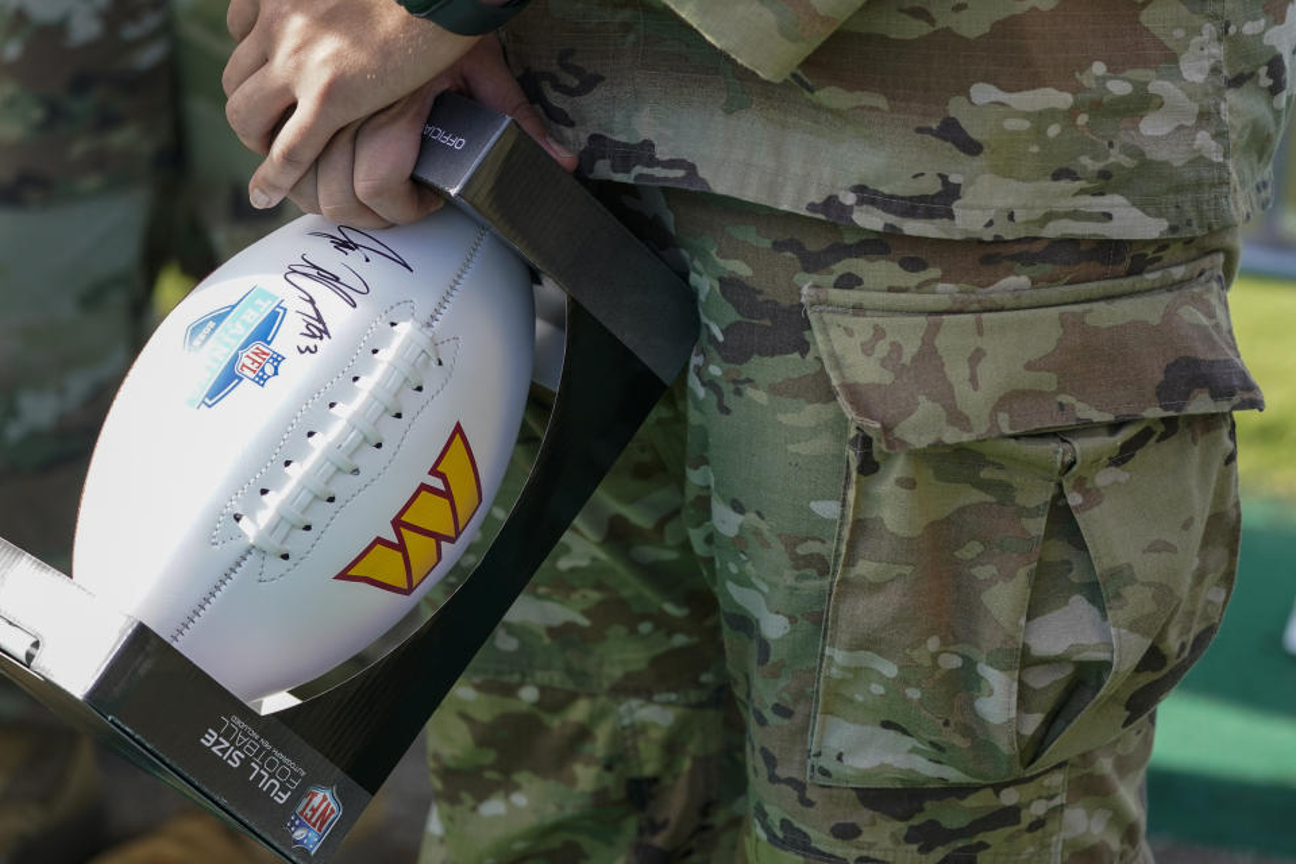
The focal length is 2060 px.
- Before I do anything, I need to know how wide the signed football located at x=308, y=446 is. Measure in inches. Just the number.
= 6.4
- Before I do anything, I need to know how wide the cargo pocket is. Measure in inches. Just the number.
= 6.9
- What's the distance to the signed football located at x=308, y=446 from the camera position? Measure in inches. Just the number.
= 34.5
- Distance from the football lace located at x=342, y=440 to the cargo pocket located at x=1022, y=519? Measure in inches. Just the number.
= 11.7
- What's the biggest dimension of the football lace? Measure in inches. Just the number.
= 4.6
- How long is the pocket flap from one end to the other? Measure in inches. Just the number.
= 6.9
